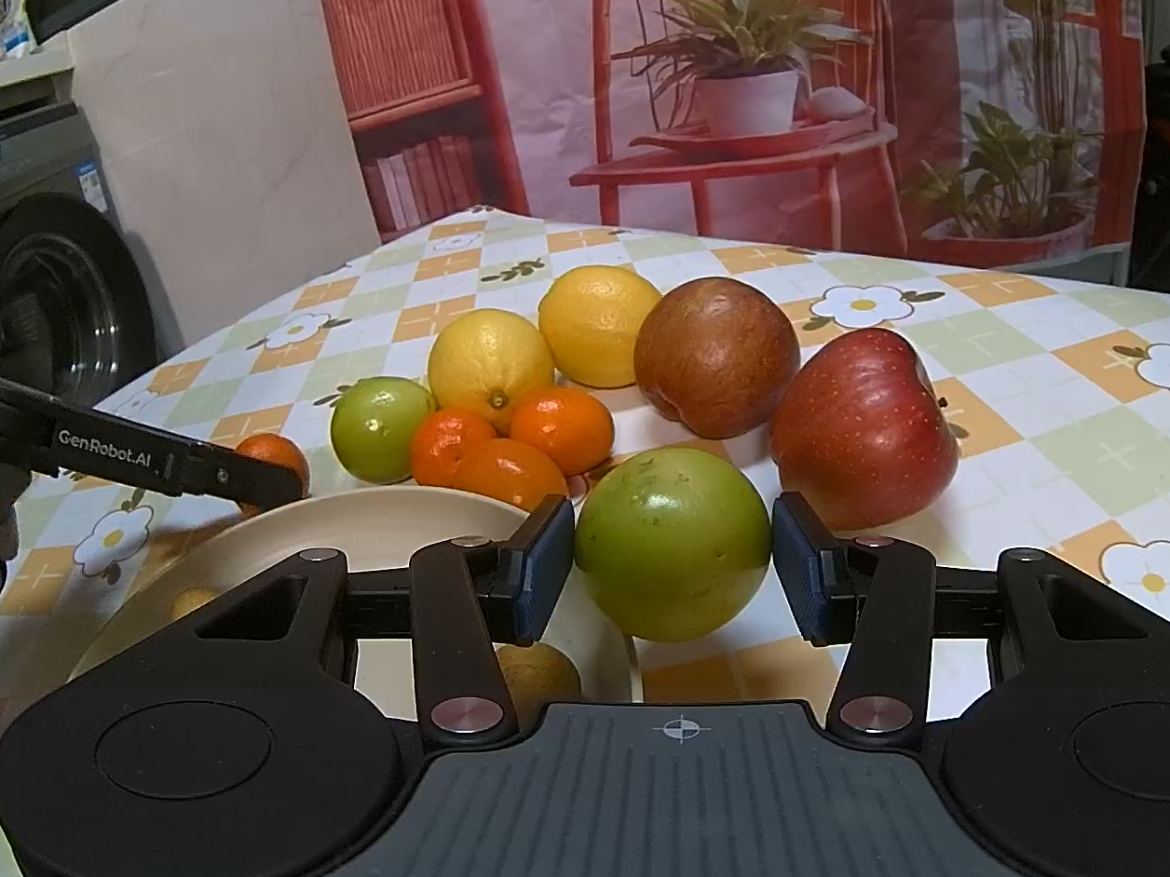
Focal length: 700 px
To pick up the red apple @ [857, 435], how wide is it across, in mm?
roughly 53 mm
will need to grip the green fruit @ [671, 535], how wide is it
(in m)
roughly 0.039 m
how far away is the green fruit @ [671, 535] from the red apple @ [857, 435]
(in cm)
roughly 8.4 cm
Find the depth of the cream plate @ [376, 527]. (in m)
roughly 0.229 m
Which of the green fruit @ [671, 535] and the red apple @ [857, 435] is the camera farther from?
the red apple
